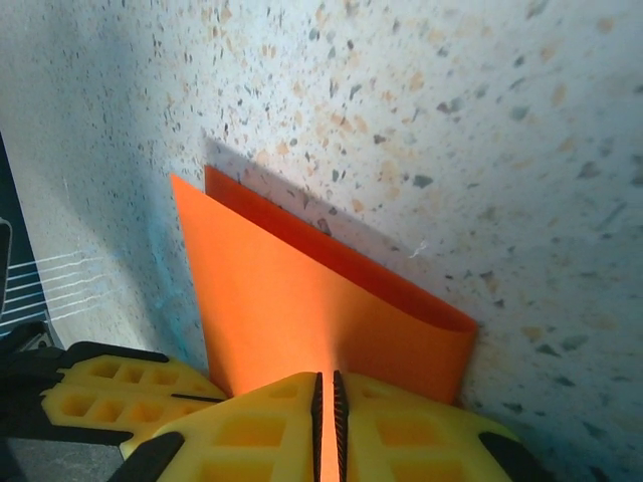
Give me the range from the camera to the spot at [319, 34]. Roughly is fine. Around 0.08 m
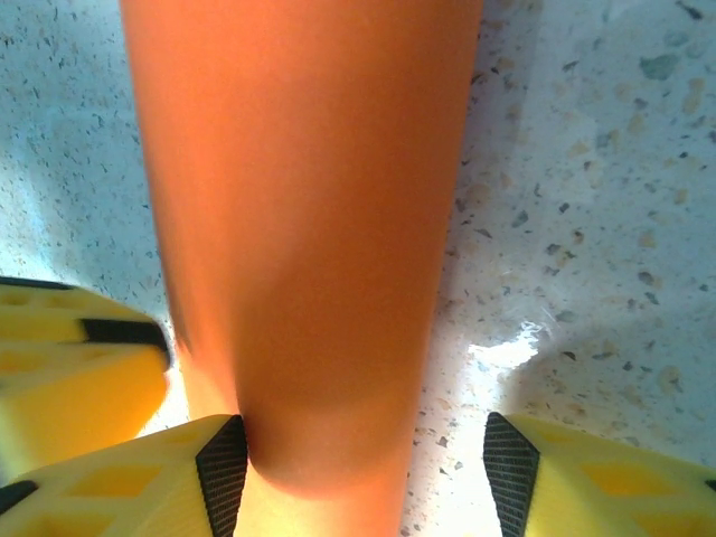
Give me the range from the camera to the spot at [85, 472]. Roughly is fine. Around 0.07 m
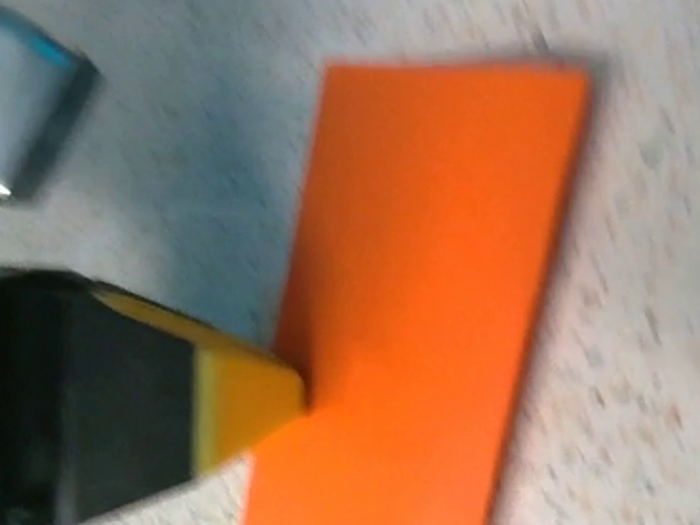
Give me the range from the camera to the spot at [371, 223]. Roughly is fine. Around 0.21 m
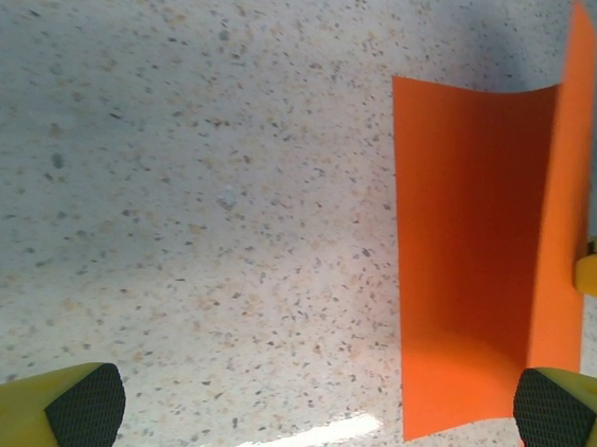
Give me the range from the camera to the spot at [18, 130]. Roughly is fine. Around 0.15 m
